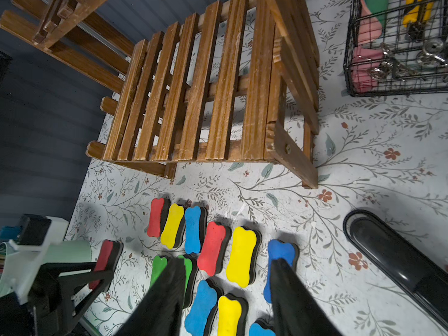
For alignment with the red eraser located at (106, 257), the direction of travel is left.
The fingertips would draw even with the black stapler located at (414, 273) after a forward move of 5.1 centimetres.
The sideways correction needed to align the end effector with the black stapler located at (414, 273) is 15.7 centimetres right.
The forward distance from the fingertips along the gripper's axis to the red eraser located at (106, 257) is 16.4 centimetres.
In the gripper's camera frame, the direction toward the black stapler located at (414, 273) is down.
